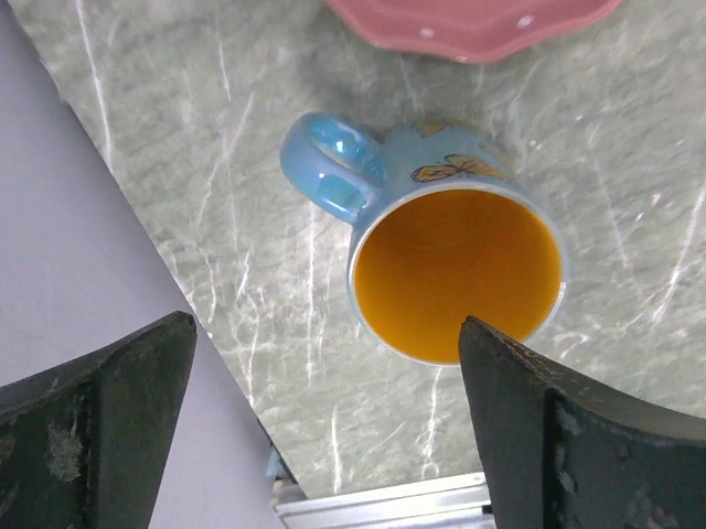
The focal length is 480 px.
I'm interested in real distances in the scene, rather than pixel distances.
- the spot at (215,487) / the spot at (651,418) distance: 35 centimeters
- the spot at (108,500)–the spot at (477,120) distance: 25 centimeters
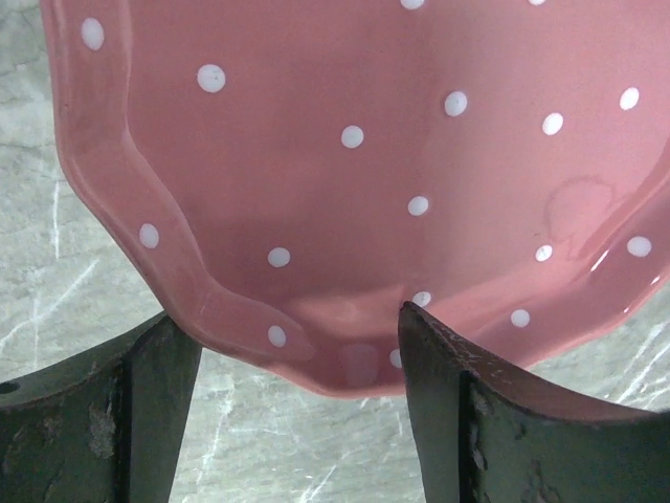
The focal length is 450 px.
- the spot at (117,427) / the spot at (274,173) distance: 8 centimeters
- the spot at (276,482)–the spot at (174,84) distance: 22 centimeters
